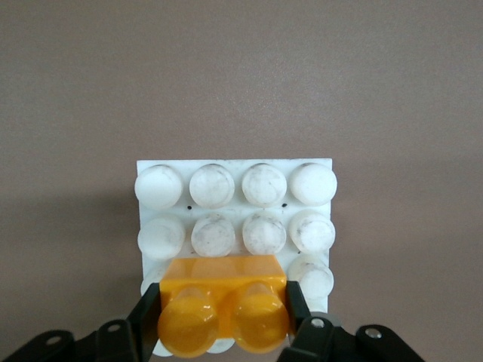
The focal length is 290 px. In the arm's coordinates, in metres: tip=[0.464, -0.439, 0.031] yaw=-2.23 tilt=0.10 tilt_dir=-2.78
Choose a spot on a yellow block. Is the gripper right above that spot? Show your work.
Yellow block: pixel (229, 297)
Going straight down, the gripper lands at: (225, 294)
Gap right in the picture ≈ 0.001 m
Gap up in the picture ≈ 0.008 m
Picture right, in the arm's axes = (cos(yaw), sin(yaw)) = (cos(-2.23), sin(-2.23)) = (-0.612, -0.790)
Picture up, in the arm's axes = (-sin(yaw), cos(yaw)) = (0.790, -0.612)
Move = gap right · picture right + gap up · picture up = 0.001 · (-0.612, -0.790) + 0.008 · (0.790, -0.612) = (0.006, -0.006) m
New position = tip + move = (0.464, -0.439) + (0.006, -0.006) = (0.470, -0.445) m
Distance to move = √(0.006² + (-0.006)²) = 0.008 m
Lined up (within 0.02 m)? 0.008 < 0.02, so yes
